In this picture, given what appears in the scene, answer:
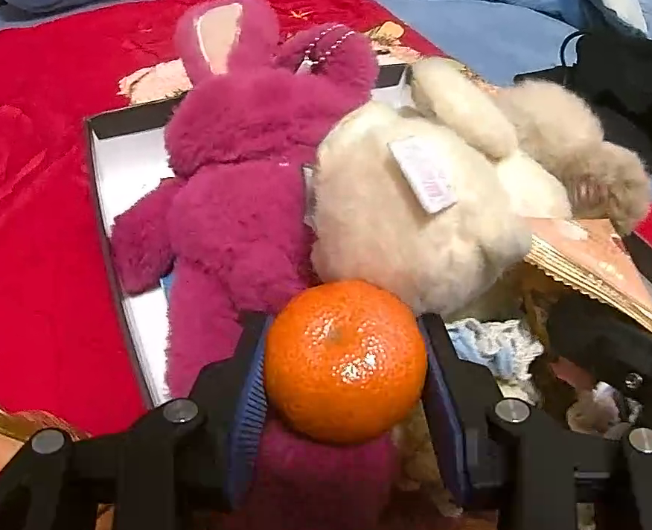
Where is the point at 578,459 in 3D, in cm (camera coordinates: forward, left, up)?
(6.8, -4.5, -3.7)

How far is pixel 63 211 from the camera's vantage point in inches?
8.53

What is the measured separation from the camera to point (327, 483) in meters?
0.099

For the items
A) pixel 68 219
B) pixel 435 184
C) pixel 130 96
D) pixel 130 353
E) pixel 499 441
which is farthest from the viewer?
pixel 130 96

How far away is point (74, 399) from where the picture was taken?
0.149m

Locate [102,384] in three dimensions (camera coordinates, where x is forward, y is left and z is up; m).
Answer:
(0.155, 0.085, -0.048)

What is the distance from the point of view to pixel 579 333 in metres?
0.115

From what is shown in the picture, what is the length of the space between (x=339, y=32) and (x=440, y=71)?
0.077 meters

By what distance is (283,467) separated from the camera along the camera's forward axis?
98 millimetres

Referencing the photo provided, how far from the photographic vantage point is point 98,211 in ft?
0.531

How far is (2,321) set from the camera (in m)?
0.164

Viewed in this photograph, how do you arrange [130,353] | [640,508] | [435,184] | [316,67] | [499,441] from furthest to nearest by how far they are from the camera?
[316,67]
[130,353]
[435,184]
[499,441]
[640,508]

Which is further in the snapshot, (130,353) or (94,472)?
(130,353)

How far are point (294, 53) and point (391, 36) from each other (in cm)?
29.2

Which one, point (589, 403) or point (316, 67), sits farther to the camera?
point (316, 67)

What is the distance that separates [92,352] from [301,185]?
0.108 metres

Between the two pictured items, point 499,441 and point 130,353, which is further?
point 130,353

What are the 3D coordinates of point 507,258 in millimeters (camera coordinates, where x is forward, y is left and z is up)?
(109, -46, 1)

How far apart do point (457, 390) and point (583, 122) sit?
0.142m

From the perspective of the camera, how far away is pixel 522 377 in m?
0.134

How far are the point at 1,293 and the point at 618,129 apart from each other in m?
0.468

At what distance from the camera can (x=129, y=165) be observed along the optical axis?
0.707ft

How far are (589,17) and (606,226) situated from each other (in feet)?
2.551
